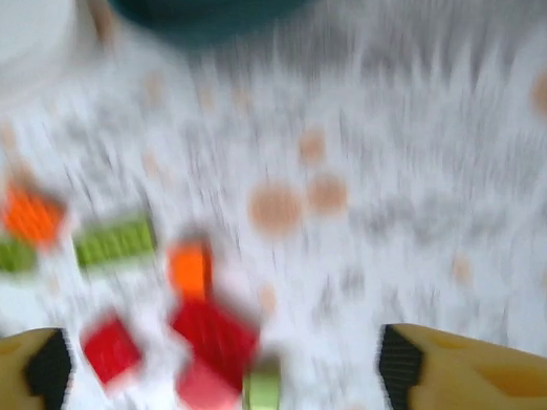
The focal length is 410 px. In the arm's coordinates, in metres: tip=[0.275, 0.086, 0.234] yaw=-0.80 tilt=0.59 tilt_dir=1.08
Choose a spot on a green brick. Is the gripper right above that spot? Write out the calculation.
Green brick: at (114, 241)
Spot straight below the gripper: (279, 268)
Offset right in the picture ≈ -0.131 m
Offset up in the picture ≈ 0.023 m
Picture right, in the arm's axes = (cos(yaw), sin(yaw)) = (cos(-0.80), sin(-0.80)) = (0.697, -0.717)
Picture up, in the arm's axes = (-sin(yaw), cos(yaw)) = (0.717, 0.697)
Move = offset right * picture right + offset up * picture up = -0.131 * (0.697, -0.717) + 0.023 * (0.717, 0.697) = (-0.075, 0.110) m
Goal = tip + move = (0.275, 0.086) + (-0.075, 0.110) = (0.200, 0.196) m
Distance to move = sqrt((-0.075)^2 + 0.110^2) = 0.133 m
Lined up (within 0.02 m)? 0.133 >= 0.02, so no
